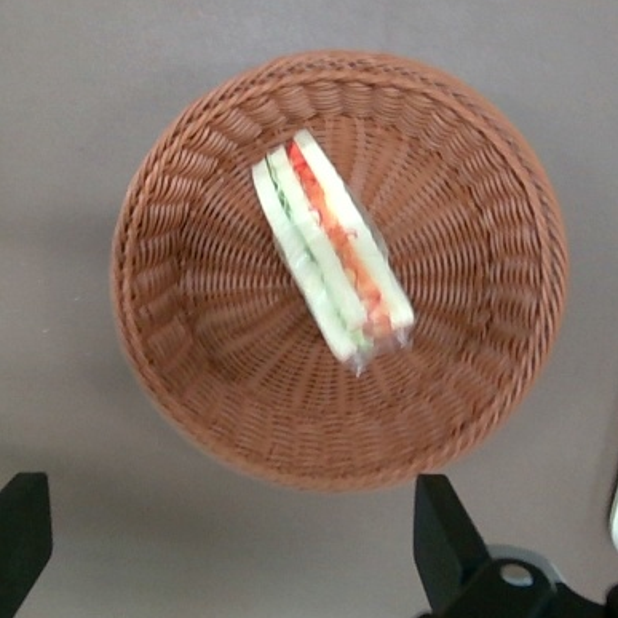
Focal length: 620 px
The span of the basket from edge to edge is 11 inches.
From the lens, the basket is about 18 inches away.
